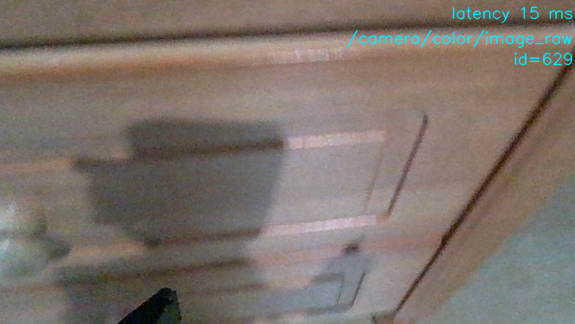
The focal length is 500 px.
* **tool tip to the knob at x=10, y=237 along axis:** 0.077 metres.
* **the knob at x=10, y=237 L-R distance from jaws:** Left by 0.131 metres.
